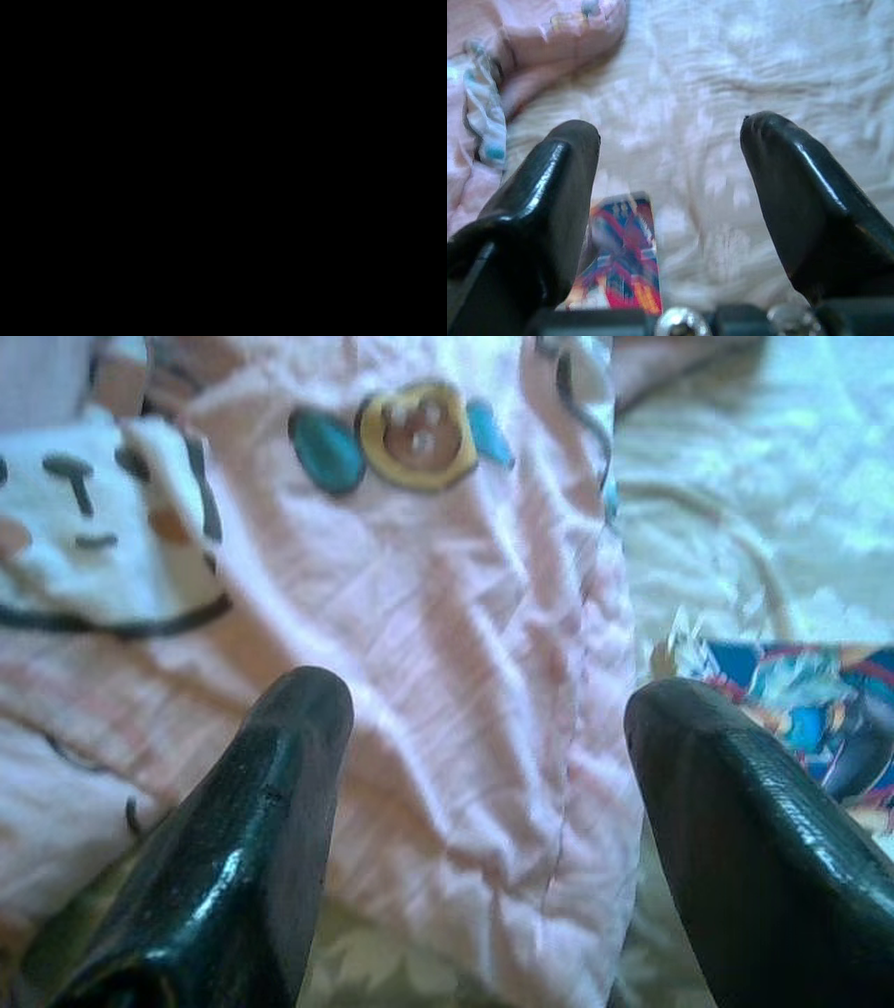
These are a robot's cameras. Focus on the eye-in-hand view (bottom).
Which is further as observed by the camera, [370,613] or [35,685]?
[370,613]

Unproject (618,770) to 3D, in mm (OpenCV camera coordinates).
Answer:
(93, 53, 302)

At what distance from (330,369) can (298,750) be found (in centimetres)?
32.9

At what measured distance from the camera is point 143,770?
0.865 ft

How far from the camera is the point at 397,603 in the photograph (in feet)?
1.02

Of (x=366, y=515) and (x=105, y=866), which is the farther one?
(x=366, y=515)

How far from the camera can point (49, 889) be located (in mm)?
239

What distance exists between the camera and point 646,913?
303 mm

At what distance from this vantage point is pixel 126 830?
0.26m

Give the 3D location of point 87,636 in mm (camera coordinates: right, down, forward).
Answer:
(-166, -17, 261)

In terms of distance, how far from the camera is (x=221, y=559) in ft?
0.94

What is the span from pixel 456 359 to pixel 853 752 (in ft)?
1.15

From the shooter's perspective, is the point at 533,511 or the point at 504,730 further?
the point at 533,511

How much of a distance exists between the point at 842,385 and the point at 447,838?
558 millimetres

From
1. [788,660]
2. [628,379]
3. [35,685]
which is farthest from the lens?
[628,379]

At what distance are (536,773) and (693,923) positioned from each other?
213mm

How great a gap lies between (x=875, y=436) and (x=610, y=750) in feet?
1.38

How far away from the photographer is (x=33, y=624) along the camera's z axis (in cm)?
25.1

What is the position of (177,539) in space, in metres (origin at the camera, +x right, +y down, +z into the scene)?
(-0.136, -0.067, 0.285)

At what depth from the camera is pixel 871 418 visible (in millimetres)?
496

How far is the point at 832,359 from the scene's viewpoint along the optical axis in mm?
529

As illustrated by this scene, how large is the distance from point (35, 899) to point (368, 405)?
0.29 m

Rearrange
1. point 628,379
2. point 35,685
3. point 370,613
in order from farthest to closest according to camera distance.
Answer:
1. point 628,379
2. point 370,613
3. point 35,685
